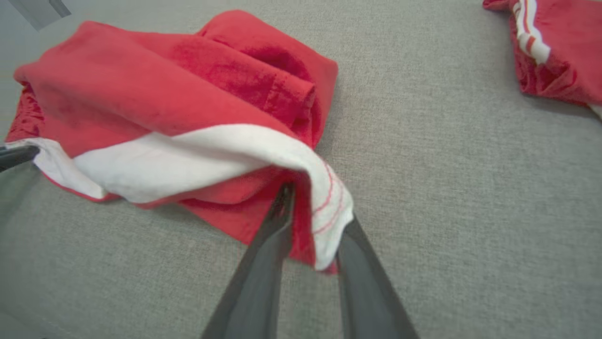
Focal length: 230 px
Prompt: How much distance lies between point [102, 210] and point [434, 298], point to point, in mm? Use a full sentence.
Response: Point [434, 298] lies at a distance from point [102, 210] of about 208 mm.

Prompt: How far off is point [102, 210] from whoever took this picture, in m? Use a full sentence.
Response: Relative to the camera, point [102, 210] sits at a depth of 0.156 m.

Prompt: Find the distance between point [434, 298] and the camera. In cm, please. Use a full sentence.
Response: Point [434, 298] lies at roughly 10.6 cm from the camera.

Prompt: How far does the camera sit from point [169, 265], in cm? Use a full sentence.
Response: Looking through the camera, point [169, 265] is about 13.4 cm away.

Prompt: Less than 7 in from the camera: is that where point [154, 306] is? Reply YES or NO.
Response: YES.

